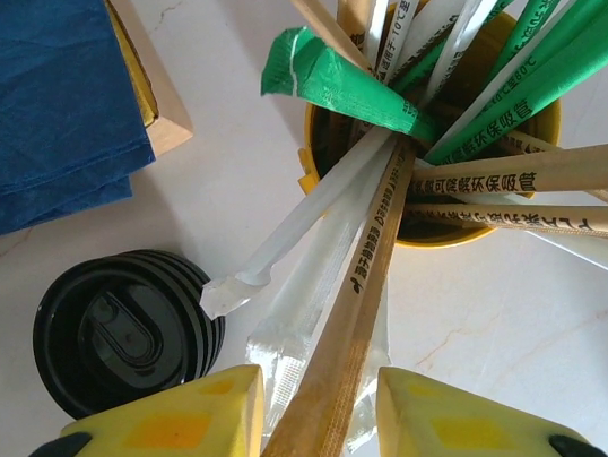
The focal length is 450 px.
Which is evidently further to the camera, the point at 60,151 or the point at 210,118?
the point at 210,118

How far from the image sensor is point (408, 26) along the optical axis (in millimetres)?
162

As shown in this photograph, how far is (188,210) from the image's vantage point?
0.283 metres

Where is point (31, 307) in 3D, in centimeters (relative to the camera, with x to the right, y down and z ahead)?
(-17.7, 5.1, 29.1)

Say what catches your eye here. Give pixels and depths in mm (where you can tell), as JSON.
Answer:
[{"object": "brown paper-wrapped stick", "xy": [346, 342], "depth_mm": 96}, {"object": "white-wrapped straw", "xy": [295, 240]}]

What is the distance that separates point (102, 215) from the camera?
286 millimetres

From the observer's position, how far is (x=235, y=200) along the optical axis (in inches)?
11.09

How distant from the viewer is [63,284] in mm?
226

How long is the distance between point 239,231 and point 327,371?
7.92 inches

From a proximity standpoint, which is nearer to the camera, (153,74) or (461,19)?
(461,19)

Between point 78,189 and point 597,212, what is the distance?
21.4cm

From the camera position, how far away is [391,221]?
144mm

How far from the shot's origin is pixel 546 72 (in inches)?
5.73

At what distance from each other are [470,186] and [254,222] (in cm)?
15.2

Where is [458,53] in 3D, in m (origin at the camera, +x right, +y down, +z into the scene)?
(0.053, -0.060, 0.149)

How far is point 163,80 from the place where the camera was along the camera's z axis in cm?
26.7

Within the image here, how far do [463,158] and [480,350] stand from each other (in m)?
0.147

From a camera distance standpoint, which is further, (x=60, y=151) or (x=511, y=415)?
(x=60, y=151)
